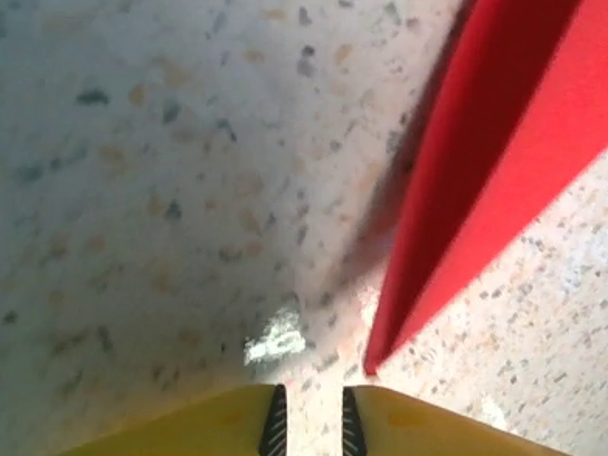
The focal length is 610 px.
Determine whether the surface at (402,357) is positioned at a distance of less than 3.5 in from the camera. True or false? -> false
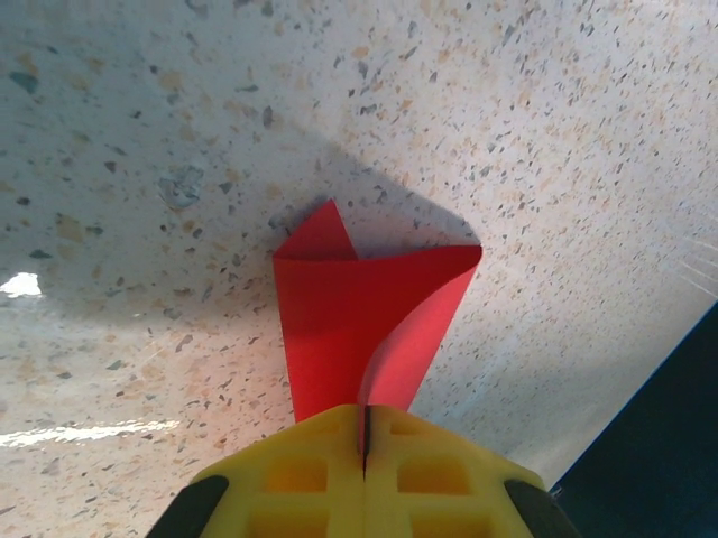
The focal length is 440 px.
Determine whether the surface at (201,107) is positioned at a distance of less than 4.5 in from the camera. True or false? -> true
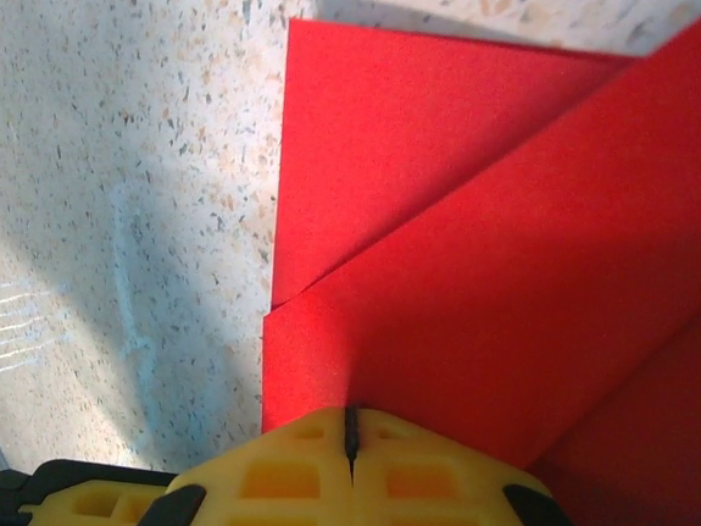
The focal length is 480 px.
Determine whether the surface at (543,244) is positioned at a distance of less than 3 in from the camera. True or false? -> true
